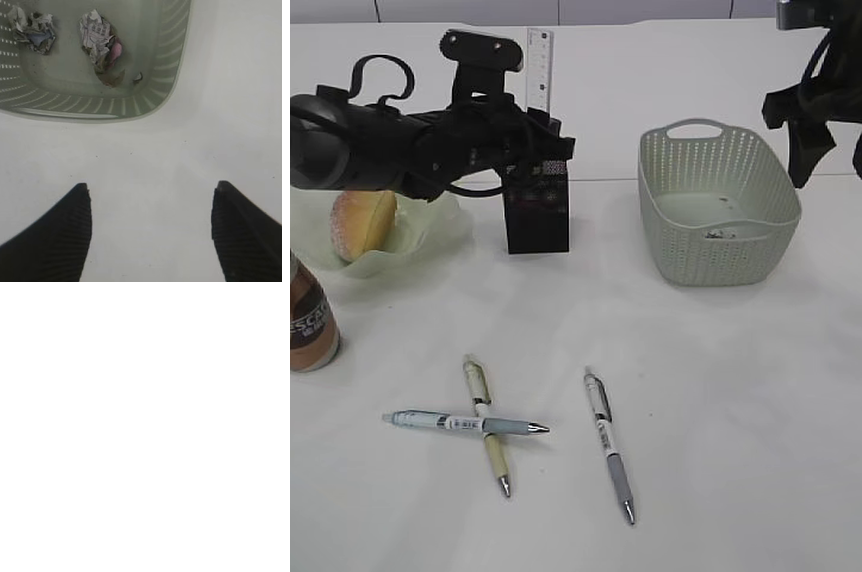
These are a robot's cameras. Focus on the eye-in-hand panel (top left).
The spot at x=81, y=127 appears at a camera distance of 28.5 cm.
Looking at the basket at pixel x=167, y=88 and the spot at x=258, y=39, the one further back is the spot at x=258, y=39.
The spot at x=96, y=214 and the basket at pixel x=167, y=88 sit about 16.2 cm from each other.
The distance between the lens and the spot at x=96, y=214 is 29.8 cm.
